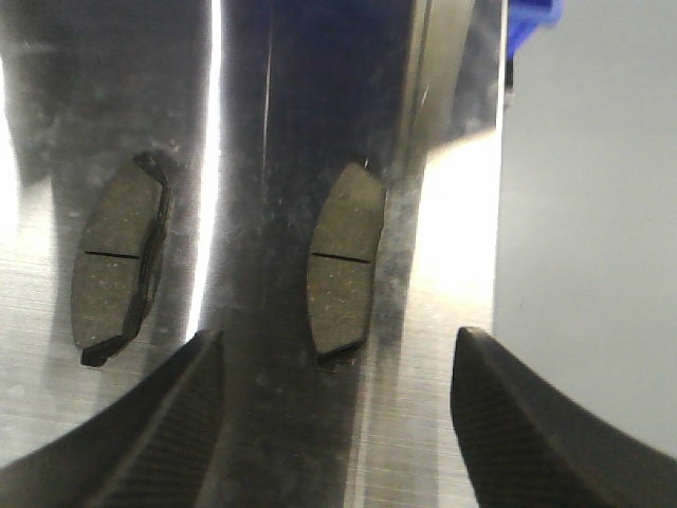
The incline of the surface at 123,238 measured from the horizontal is 4 deg.
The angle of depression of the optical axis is 76 deg.
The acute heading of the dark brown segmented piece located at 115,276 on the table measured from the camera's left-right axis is 86 deg.
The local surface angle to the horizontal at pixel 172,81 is 0 deg.
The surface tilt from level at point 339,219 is 3 deg.
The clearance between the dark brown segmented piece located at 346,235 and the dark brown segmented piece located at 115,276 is 7.9 centimeters.
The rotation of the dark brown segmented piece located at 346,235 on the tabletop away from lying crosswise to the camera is 81 deg.
